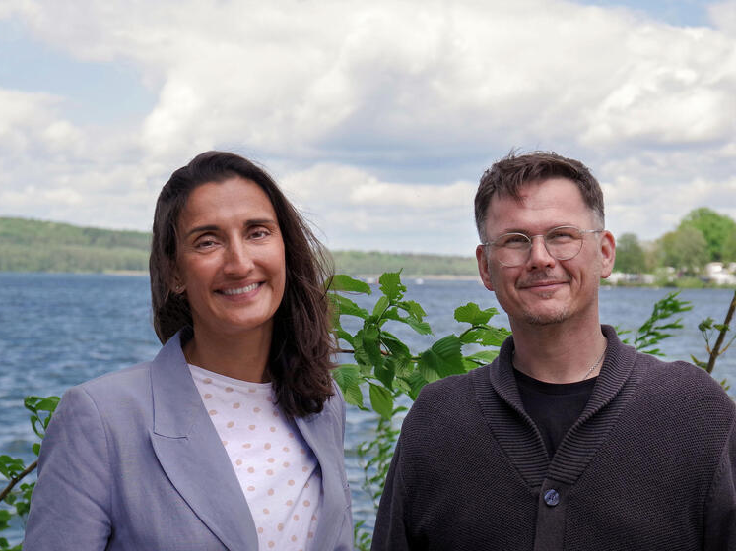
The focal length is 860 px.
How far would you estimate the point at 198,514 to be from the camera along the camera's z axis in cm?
232

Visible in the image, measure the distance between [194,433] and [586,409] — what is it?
111cm

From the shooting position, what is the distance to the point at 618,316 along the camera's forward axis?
233ft

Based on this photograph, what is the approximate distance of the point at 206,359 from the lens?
2696 mm

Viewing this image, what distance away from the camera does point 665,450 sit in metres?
2.28

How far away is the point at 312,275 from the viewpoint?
2942 mm

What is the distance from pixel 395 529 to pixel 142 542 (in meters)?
0.75

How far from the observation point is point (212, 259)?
257cm

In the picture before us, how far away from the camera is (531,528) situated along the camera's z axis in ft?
7.57

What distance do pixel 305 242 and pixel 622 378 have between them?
111cm

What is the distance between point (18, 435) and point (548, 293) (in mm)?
16801

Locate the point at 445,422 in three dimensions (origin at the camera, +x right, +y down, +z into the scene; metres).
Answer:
(0.23, 0.44, 2.57)

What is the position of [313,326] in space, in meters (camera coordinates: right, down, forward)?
(-0.18, 0.17, 2.92)

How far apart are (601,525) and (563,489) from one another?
13 cm

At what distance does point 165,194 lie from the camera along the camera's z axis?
270 cm

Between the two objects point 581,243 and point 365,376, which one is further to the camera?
point 365,376

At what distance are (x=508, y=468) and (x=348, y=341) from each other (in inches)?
44.0

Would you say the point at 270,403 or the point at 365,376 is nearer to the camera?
the point at 270,403

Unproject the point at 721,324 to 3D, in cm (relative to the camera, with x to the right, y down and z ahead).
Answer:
(139, 19, 335)

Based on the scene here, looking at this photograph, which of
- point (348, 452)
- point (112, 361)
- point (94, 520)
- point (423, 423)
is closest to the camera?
point (94, 520)

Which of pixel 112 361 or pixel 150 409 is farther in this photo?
pixel 112 361

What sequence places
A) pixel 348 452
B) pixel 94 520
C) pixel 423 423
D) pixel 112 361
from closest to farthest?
pixel 94 520 < pixel 423 423 < pixel 348 452 < pixel 112 361

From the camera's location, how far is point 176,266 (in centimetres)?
267
